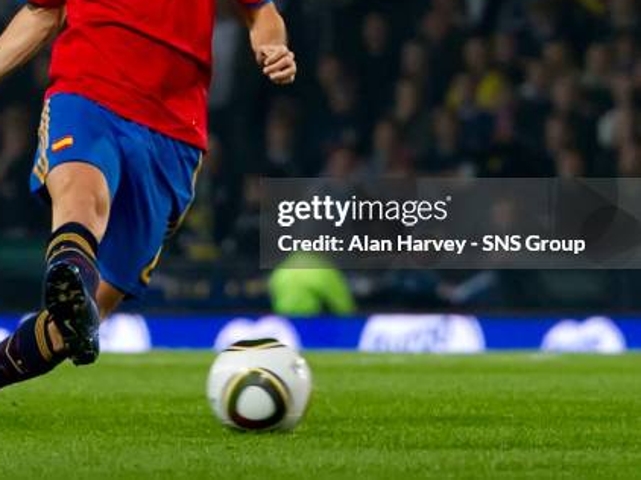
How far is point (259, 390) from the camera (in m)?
12.312
